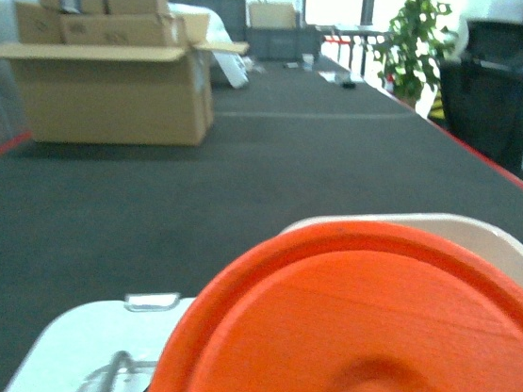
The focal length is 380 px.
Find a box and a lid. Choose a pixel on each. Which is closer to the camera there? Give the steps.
Box: pixel (39, 24), depth: about 92.4 cm
Lid: pixel (348, 334), depth: about 6.8 cm
Depths: 6.8 < 92.4
Answer: lid
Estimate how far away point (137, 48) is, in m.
0.89
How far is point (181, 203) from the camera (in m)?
0.75
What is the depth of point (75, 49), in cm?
87.8
